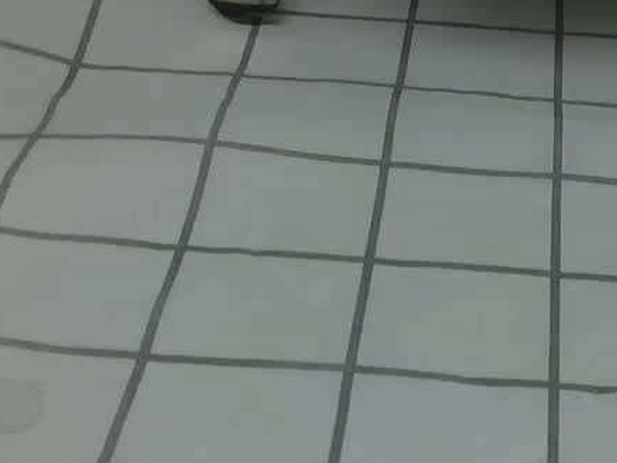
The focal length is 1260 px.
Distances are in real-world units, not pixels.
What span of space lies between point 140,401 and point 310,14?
0.172 metres

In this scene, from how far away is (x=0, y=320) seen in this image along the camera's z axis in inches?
12.15

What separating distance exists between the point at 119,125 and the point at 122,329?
83 mm

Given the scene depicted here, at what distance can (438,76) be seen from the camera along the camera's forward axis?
0.387 metres

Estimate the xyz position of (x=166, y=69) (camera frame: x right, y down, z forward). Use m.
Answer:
(-0.041, -0.048, 0.391)

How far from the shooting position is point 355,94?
380 millimetres

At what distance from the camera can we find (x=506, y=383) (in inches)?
11.30

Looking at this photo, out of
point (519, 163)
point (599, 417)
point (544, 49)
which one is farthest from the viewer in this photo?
point (544, 49)

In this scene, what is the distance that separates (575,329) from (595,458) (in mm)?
41

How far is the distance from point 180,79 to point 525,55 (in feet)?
0.345

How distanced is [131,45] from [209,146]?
5.7 cm

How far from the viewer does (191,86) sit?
383 millimetres

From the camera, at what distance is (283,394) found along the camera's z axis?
0.939 feet

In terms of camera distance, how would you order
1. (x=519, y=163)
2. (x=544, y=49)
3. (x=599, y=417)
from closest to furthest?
(x=599, y=417)
(x=519, y=163)
(x=544, y=49)

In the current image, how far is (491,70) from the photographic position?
1.274ft

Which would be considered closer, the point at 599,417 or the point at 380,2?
the point at 599,417

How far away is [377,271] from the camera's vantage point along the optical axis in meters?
0.319

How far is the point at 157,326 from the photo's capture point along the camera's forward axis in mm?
305

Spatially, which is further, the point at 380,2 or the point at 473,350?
the point at 380,2

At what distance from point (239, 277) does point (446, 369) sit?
6.0cm

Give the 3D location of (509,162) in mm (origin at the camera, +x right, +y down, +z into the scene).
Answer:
(56, -20, 353)

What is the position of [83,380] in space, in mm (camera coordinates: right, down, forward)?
(-50, 34, 292)

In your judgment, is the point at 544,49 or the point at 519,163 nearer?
the point at 519,163
